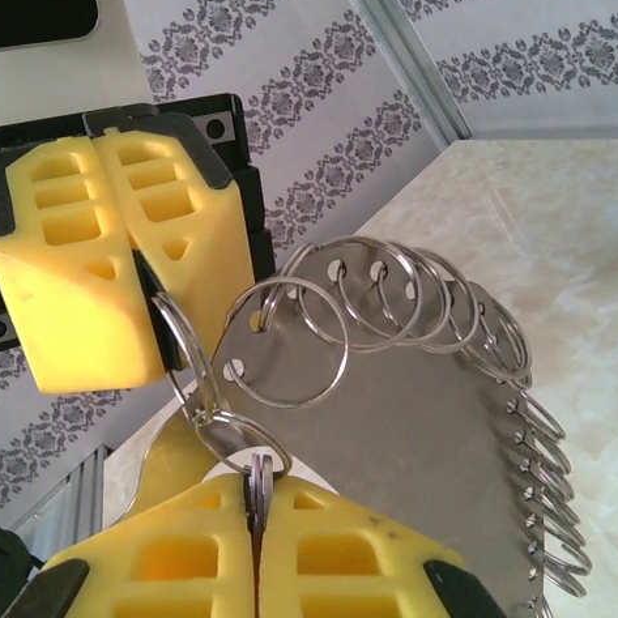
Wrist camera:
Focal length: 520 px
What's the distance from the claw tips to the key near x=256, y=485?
roughly 11 millimeters
